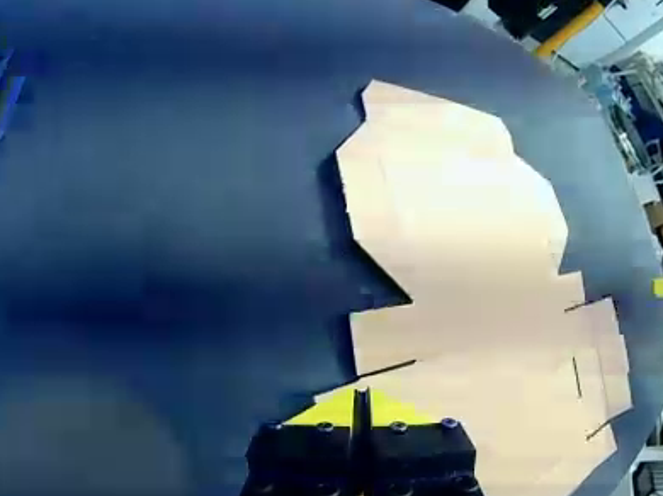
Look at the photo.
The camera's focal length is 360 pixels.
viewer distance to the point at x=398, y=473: 6.7 centimeters
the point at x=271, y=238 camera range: 19.9 centimeters
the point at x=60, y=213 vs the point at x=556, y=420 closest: the point at x=60, y=213
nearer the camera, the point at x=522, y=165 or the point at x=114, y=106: the point at x=114, y=106
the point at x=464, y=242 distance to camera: 25.9 centimeters
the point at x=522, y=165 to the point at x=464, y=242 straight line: 15.2 centimeters
